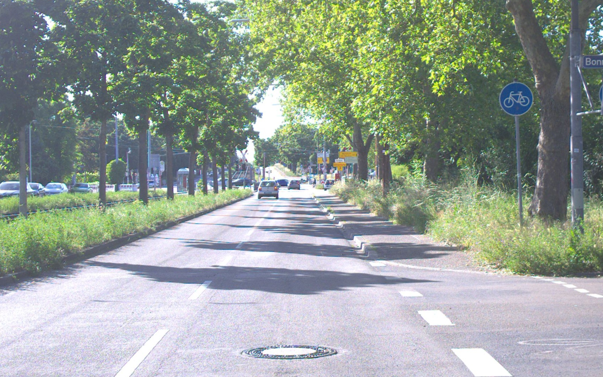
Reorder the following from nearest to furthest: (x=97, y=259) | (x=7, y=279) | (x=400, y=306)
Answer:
(x=400, y=306) < (x=7, y=279) < (x=97, y=259)

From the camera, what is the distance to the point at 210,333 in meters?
11.5

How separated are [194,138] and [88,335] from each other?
173ft

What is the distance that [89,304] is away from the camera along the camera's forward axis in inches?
560

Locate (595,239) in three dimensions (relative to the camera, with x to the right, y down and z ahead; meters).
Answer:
(4.27, 0.74, 17.51)

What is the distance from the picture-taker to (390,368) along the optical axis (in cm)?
930

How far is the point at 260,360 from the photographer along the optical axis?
31.9ft

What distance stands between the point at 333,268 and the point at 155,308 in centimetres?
656

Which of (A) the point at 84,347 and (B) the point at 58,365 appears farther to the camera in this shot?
(A) the point at 84,347

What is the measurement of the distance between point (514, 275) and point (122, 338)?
29.3ft

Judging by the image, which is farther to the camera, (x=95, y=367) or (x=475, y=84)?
(x=475, y=84)

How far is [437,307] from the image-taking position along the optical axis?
13612mm

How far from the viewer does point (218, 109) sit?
63.2 m

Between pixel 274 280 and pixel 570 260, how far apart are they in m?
4.40

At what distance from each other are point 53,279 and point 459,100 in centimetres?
1965

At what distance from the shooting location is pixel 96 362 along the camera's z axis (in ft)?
31.8

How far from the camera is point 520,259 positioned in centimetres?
1884

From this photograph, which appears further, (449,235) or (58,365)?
(449,235)

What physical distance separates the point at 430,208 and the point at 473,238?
289 inches

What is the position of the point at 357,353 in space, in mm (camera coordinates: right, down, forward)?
(476, 1383, 10192)

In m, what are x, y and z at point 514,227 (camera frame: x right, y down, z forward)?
(3.71, 0.66, 20.98)

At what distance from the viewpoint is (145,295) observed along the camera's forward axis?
1525 centimetres

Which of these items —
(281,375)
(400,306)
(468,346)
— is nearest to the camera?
(281,375)
